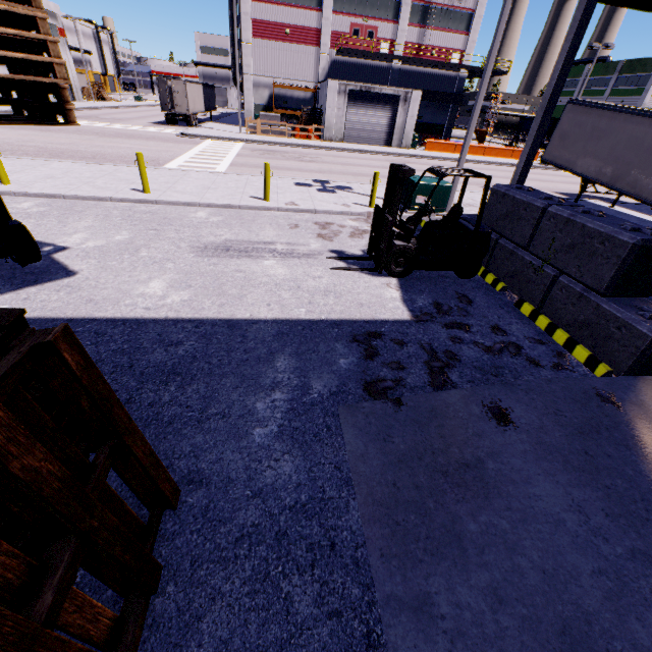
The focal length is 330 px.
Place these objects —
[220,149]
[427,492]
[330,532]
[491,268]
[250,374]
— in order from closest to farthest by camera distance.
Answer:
[330,532], [427,492], [250,374], [491,268], [220,149]

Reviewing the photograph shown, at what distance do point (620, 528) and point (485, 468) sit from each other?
3.54 ft

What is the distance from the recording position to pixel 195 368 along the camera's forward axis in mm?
4375

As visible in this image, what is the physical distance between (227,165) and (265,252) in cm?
1268

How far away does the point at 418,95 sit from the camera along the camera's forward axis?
30.8 metres

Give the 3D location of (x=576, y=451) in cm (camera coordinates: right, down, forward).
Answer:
(259, 130, 337)

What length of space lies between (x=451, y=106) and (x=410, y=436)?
46571mm

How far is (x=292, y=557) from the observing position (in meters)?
2.66

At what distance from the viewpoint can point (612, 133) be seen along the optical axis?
14.1 m

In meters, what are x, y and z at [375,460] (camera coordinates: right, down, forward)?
(0.52, 1.42, 3.42)

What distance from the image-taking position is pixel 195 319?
209 inches

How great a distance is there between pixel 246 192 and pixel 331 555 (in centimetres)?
1206

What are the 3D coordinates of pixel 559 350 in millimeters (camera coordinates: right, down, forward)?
(3970, 424, 5535)

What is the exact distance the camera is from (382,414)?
3914mm

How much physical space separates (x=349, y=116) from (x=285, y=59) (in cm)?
1067

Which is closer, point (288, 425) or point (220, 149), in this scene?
point (288, 425)

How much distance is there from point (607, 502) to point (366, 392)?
2531mm

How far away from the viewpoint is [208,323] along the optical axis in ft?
17.2

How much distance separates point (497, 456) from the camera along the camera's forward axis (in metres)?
3.38

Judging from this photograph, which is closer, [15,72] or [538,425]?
[538,425]

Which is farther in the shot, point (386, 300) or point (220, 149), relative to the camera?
point (220, 149)

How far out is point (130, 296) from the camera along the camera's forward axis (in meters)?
5.69

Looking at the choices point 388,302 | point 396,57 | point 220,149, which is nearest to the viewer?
point 388,302
